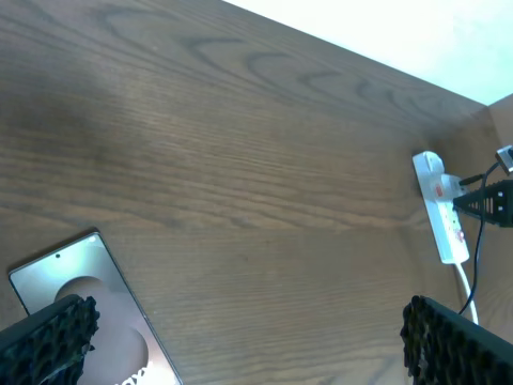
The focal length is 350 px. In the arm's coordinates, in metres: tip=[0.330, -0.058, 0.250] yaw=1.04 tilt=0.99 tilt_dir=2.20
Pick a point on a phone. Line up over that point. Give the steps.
Phone: pixel (75, 268)
Where the gripper would land: (93, 334)
Offset right in the image ≈ -0.025 m
Offset up in the image ≈ 0.052 m
Image right, in the arm's axes = (cos(yaw), sin(yaw)) = (cos(1.04), sin(1.04)) = (0.506, 0.862)
Image up, in the arm's axes = (-sin(yaw), cos(yaw)) = (-0.862, 0.506)
Move = offset right × image right + offset up × image up = -0.025 × (0.506, 0.862) + 0.052 × (-0.862, 0.506) = (-0.057, 0.005) m
New position = tip + move = (0.330, -0.058) + (-0.057, 0.005) = (0.273, -0.053) m
Distance to move = √((-0.057)² + 0.005²) = 0.057 m
Lined up already (within 0.02 m)? 0.057 ≥ 0.02, so no
